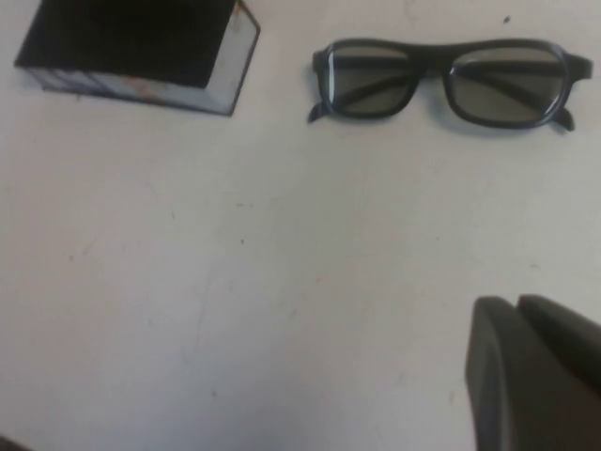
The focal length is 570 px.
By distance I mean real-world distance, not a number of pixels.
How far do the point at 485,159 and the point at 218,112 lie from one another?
0.174 metres

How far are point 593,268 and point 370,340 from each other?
0.119m

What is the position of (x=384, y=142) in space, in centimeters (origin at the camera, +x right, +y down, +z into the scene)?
(5.2, -5.8, 34.7)

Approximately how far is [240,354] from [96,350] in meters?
0.103

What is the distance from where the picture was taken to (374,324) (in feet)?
1.042

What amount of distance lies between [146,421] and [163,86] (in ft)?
0.688

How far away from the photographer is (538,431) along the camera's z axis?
0.182 feet

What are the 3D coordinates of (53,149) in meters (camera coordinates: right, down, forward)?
(-0.184, -0.066, 0.431)

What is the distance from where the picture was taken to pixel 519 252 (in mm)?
303

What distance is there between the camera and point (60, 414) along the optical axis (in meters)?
0.369

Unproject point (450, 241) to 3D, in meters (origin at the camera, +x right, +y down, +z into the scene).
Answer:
(0.084, 0.002, 0.317)

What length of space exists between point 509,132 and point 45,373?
32.8 centimetres

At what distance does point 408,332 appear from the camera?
1.018ft

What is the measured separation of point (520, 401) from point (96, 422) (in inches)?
13.49

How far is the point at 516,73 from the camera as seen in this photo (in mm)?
319

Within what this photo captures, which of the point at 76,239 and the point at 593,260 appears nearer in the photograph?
the point at 593,260

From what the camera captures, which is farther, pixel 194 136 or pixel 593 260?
pixel 194 136

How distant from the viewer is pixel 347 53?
34.3cm

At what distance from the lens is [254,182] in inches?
14.40

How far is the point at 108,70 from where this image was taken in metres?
0.378
